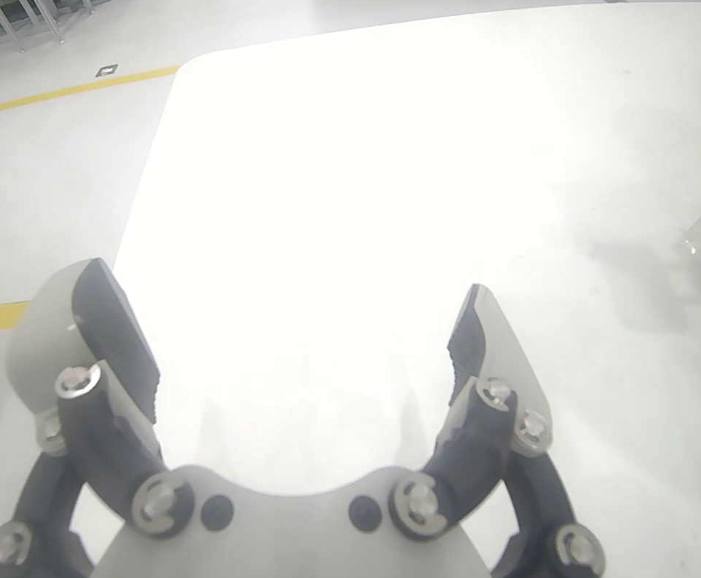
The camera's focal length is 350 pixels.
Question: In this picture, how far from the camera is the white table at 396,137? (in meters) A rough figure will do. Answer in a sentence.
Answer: From where the picture was taken, the white table at 396,137 is about 0.33 metres away.

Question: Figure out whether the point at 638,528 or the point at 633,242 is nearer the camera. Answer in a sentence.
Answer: Comparing how far the point at 633,242 and the point at 638,528 are from the camera, the nearer is the point at 638,528.

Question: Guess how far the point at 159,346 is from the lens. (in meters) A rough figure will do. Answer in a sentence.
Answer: The point at 159,346 has a depth from the camera of 0.22 metres.

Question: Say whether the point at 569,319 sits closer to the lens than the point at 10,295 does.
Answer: Yes

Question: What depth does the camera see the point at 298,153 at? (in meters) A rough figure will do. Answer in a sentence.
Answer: In camera coordinates, the point at 298,153 has a depth of 0.32 metres.

